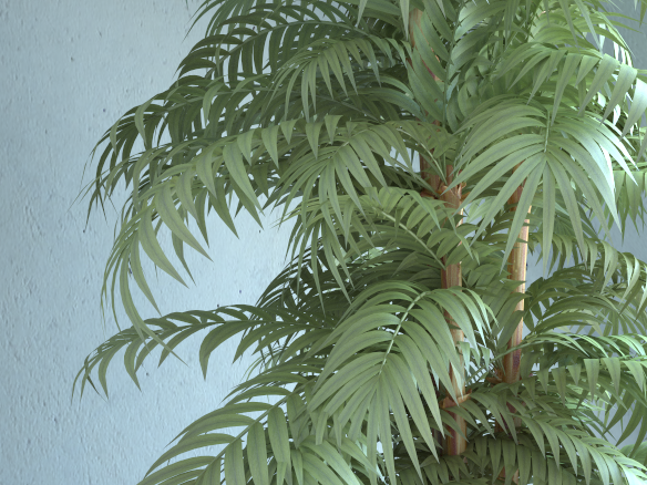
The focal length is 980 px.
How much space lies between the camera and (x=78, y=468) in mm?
2074

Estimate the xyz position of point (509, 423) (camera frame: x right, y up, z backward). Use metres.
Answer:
(0.22, -0.22, -1.15)

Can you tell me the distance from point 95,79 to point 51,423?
715 mm

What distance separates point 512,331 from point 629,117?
1.53 feet

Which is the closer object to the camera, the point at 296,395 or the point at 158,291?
the point at 296,395

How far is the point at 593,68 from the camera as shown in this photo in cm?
92

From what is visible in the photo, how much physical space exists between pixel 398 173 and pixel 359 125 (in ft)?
0.38

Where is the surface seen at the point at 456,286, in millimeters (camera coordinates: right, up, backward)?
(153, -50, -1114)

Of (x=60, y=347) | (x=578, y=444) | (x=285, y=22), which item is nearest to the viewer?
(x=578, y=444)

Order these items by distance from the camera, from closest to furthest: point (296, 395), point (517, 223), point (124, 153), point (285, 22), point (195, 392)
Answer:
1. point (517, 223)
2. point (296, 395)
3. point (124, 153)
4. point (285, 22)
5. point (195, 392)

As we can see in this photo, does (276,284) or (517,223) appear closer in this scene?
(517,223)

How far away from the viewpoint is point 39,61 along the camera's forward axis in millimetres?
2052

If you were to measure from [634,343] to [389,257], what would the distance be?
322 mm

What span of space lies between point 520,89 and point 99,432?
4.50 feet

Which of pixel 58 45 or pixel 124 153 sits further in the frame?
pixel 58 45

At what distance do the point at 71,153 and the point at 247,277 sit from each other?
469 millimetres

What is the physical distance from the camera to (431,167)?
118cm

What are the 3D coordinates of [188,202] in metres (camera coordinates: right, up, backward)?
(-0.12, 0.04, -0.89)

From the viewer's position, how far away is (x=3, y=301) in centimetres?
201

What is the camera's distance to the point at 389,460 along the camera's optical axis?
93cm

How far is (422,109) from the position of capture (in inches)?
47.4

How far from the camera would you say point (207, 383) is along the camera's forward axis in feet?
7.26

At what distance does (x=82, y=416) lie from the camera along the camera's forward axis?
2.08 metres
